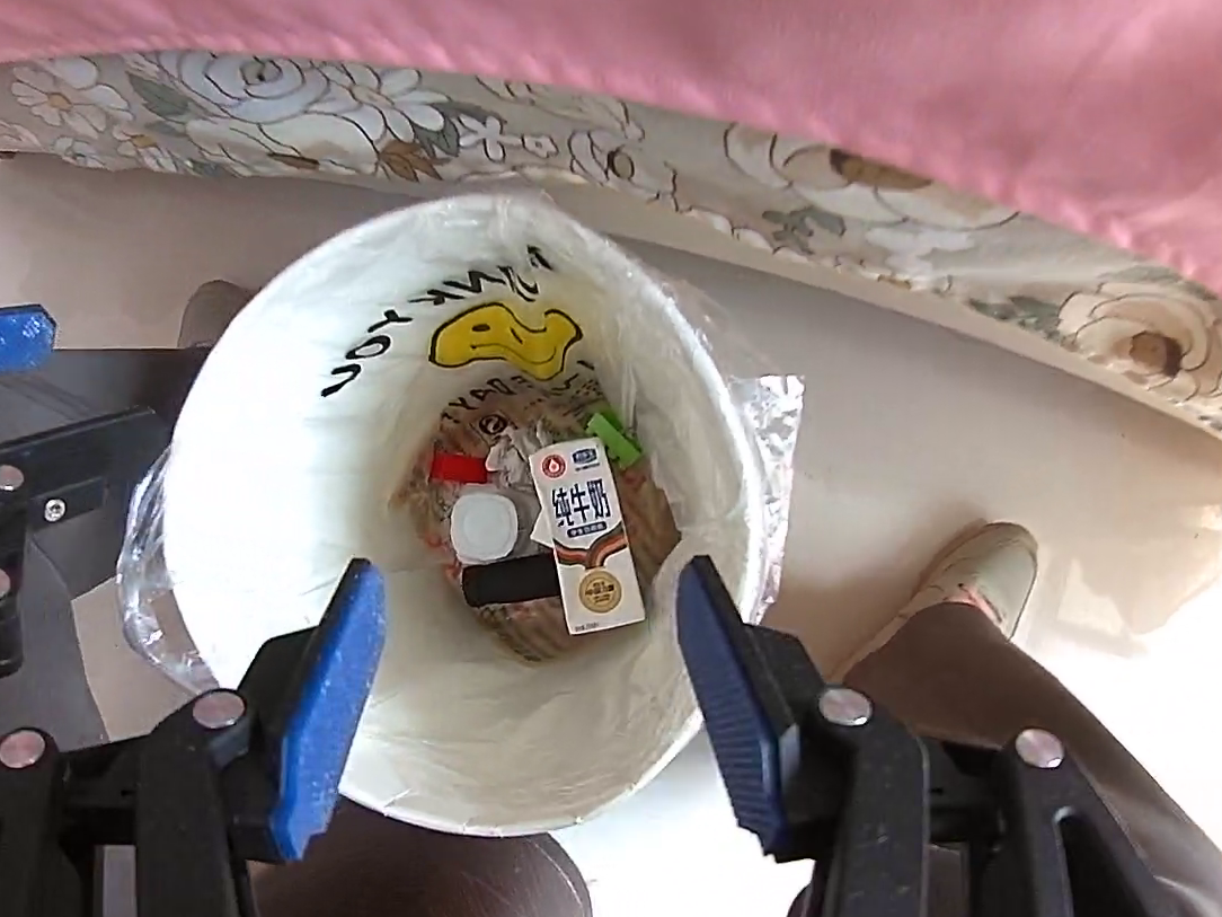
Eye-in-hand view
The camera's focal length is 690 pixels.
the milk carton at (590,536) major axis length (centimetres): 13
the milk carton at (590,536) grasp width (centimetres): 5
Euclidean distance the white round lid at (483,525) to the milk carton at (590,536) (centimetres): 8
